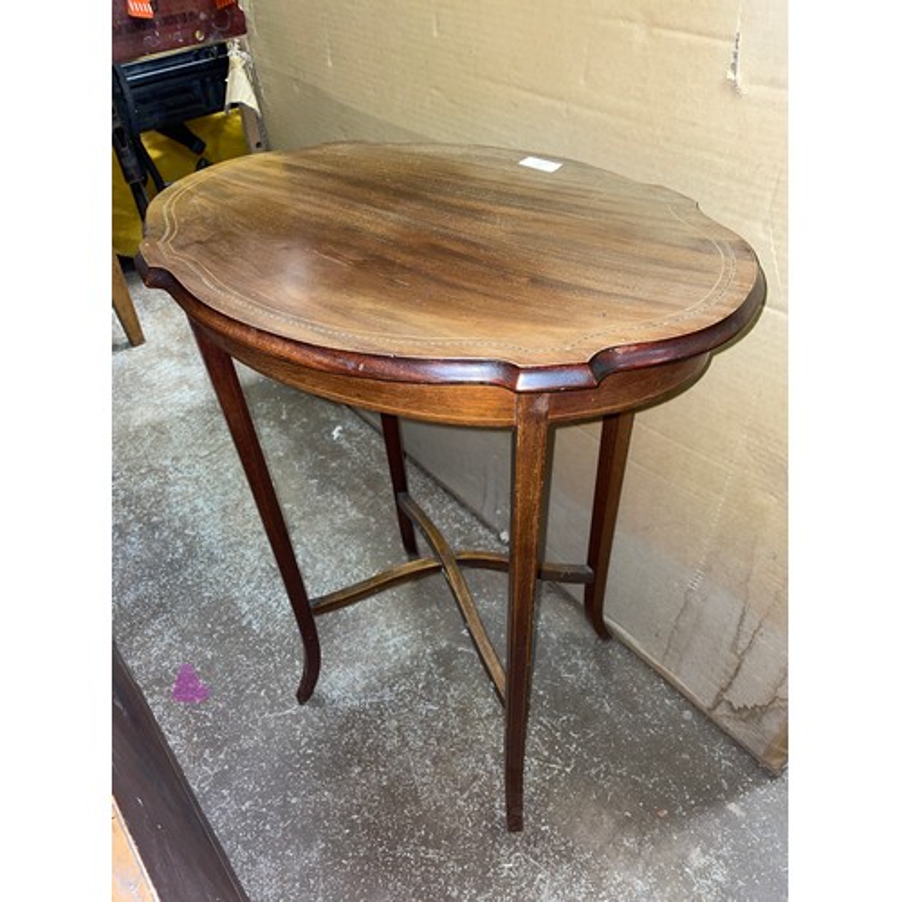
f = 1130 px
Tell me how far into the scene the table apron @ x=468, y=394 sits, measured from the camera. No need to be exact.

Close to 124 centimeters.

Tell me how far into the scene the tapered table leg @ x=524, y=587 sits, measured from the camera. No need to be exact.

Close to 142 centimeters.

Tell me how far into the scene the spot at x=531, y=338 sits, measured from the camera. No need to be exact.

Close to 122 centimeters.

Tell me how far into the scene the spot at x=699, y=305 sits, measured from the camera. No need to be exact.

Close to 127 centimeters.

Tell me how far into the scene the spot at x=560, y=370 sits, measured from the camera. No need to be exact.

Close to 118 centimeters.

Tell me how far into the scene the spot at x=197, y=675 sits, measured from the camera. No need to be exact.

Close to 206 centimeters.

